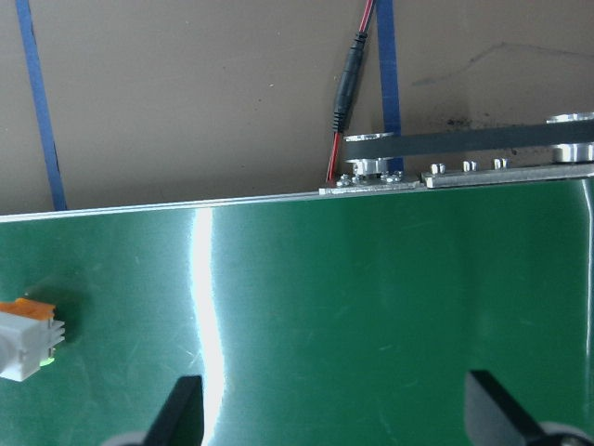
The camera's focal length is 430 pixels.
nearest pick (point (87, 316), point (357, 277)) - point (357, 277)
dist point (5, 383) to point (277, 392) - 181 mm
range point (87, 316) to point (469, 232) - 220 mm
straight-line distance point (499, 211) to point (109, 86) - 257 mm
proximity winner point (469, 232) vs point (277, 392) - point (469, 232)
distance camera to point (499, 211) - 201 mm
